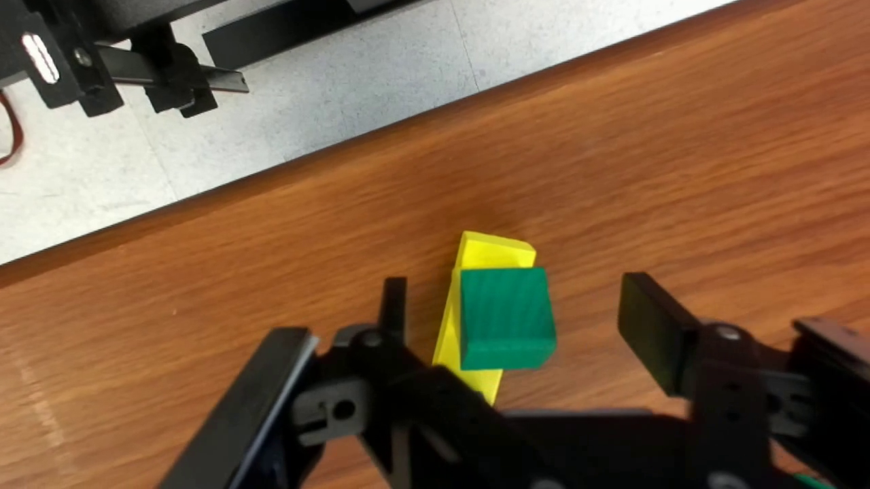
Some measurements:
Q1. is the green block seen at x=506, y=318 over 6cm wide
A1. No.

